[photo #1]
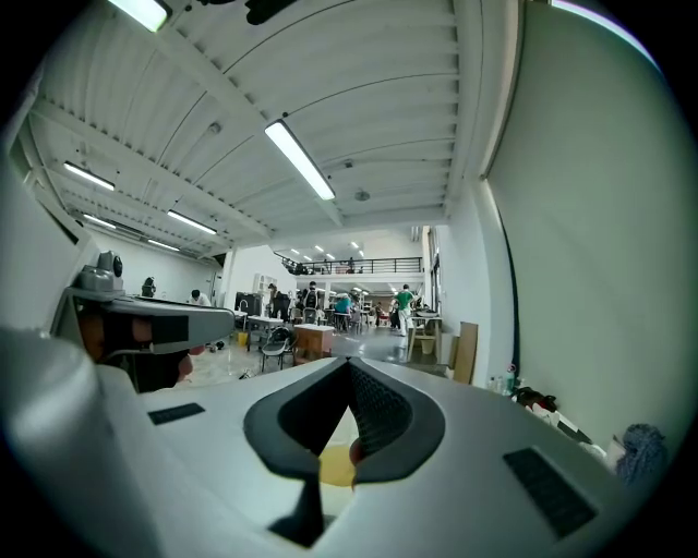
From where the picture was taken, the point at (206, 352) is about 8.0 ft away.
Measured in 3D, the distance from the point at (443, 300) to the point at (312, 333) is 8.9 ft.
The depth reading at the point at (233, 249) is 13.7 ft.
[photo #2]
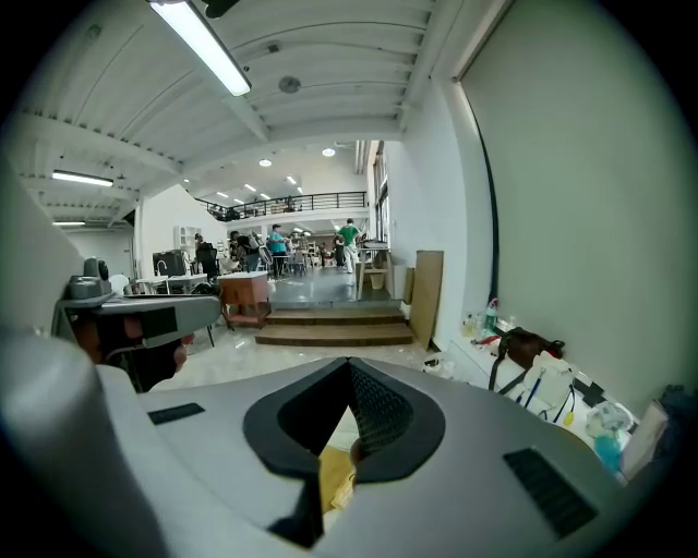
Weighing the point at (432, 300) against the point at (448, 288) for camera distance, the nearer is the point at (448, 288).
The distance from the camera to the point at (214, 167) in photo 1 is 5.5 ft.
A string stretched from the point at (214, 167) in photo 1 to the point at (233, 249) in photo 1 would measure 9.8 ft.
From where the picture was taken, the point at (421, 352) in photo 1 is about 9.6 ft away.
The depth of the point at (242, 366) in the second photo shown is 4.2 ft.
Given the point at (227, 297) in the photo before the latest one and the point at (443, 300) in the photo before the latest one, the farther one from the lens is the point at (227, 297) in the photo before the latest one.
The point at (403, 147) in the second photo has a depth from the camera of 6.2 ft.
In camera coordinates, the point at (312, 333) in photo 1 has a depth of 8.5 ft.
